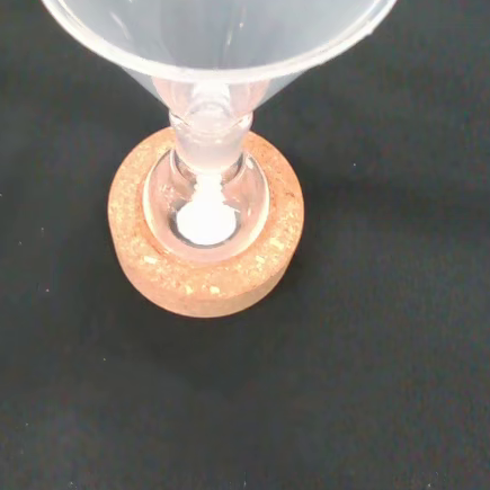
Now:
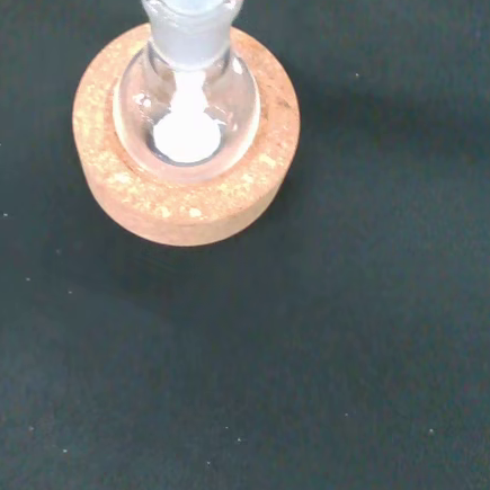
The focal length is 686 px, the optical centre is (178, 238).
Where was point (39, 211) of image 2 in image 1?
[77, 287]
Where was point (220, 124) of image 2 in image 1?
[235, 211]
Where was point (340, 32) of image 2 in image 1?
[339, 127]
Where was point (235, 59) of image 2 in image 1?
[247, 159]
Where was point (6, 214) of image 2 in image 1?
[48, 290]
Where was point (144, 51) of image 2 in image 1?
[170, 154]
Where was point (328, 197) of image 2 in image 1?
[332, 273]
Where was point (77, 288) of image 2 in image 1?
[110, 356]
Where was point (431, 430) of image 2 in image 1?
[429, 485]
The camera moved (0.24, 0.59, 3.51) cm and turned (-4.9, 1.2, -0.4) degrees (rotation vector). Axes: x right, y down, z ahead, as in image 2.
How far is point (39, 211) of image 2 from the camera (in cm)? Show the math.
Same point in image 1: (77, 287)
Lens distortion: small
With the camera's turn undone = (77, 287) rotated by (4.9, -1.2, 0.4) degrees = (62, 228)
Parallax in x = 62 − 39 = 23 px
Pixels from centre = 62 − 178 = -116 px
Depth = (focal length × move right − pixels from centre × move ahead) ÷ parallax = (686 × 0.24 − (-116) × 3.51) ÷ 23 = (164.64 − (-407.16)) ÷ 23 = 571.8 ÷ 23 = 24.9 cm
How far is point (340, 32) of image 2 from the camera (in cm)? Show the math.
Same point in image 1: (339, 127)
Lens distortion: small
With the camera's turn undone = (339, 127) rotated by (4.9, -1.2, 0.4) degrees = (328, 68)
Parallax in y = 68 − 32 = 36 px
Pixels from centre = 68 − 238 = -170 px
Depth = (focal length × move down − pixels from centre × move ahead) ÷ parallax = (686 × 0.59 − (-170) × 3.51) ÷ 36 = (404.74 − (-596.7)) ÷ 36 = 1001.44 ÷ 36 = 27.8 cm
